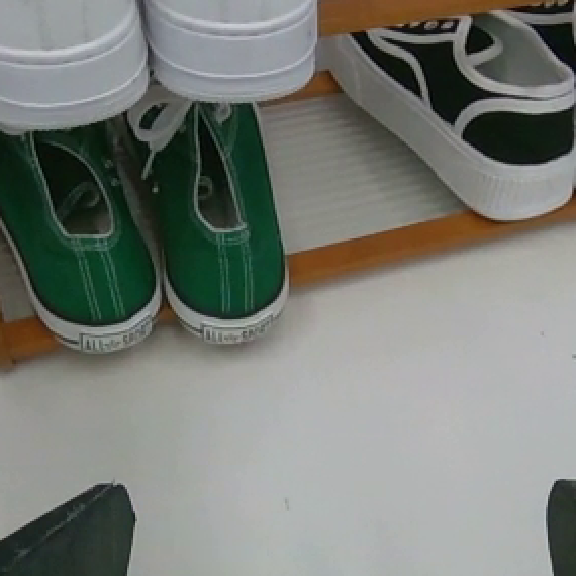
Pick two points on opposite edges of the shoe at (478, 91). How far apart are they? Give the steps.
Real size ~ 10.1 cm
Opposite edges: (419, 156), (533, 33)
Size in the image = sqrt((533 - 419)**2 + (156 - 33)**2) = 168 px
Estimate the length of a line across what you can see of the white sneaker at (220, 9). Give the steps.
Real size ~ 6.9 cm
Opposite edges: (146, 9), (316, 9)
Size in the image = 316 - 146 = 170 px
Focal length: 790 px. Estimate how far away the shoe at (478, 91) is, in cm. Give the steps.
Distance = focal length * real size / size in the image = 790 * 10.1 / 168 = 47.5 cm
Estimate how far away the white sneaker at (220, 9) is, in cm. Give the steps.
Distance = focal length * real size / size in the image = 790 * 6.9 / 170 = 32.1 cm
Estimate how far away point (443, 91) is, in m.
0.489
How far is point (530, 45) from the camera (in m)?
0.486
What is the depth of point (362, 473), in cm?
42.7
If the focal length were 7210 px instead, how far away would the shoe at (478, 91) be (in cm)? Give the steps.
Distance = focal length * real size / size in the image = 7210 * 10.1 / 168 = 433.5 cm
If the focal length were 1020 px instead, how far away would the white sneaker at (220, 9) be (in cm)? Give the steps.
Distance = focal length * real size / size in the image = 1020 * 6.9 / 170 = 41.4 cm
